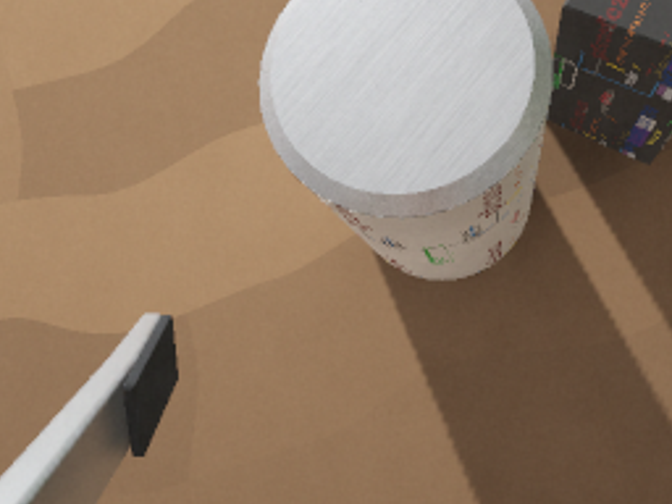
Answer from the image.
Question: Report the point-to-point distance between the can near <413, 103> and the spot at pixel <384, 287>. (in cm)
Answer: 12.7

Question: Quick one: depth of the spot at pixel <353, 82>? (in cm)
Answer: 15.2

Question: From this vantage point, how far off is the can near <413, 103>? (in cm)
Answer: 14.9

